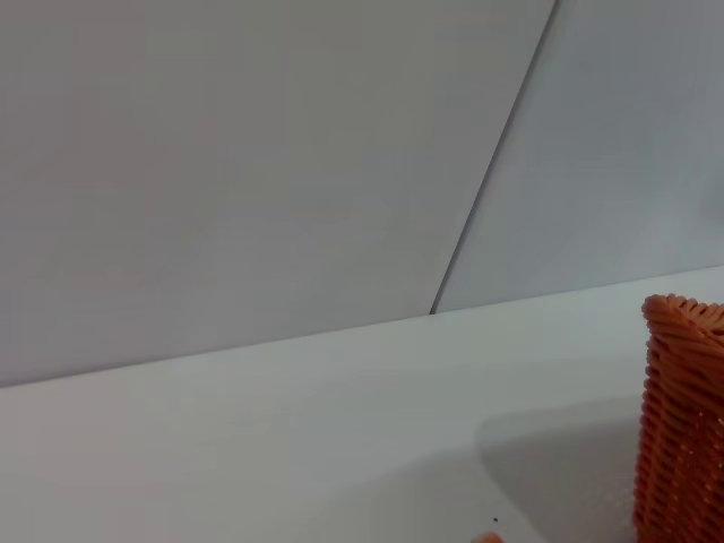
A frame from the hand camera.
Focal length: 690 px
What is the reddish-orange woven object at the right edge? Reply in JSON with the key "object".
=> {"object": "basket"}
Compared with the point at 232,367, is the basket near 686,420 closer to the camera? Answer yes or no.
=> Yes
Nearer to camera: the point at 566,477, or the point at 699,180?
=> point at 566,477
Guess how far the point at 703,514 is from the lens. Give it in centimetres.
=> 22.6
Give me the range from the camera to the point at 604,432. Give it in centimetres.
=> 33.5
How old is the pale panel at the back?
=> Can't tell from the photo.
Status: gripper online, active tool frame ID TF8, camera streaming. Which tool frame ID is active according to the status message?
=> The active tool frame ID is TF8.
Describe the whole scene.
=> A mostly empty white surface meets pale grey panels at the back, with a dark slanted seam between them. A reddish-orange woven item is partly in view at the right edge and a shadow lies to its left. A small orange bit of something shows at the bottom edge.
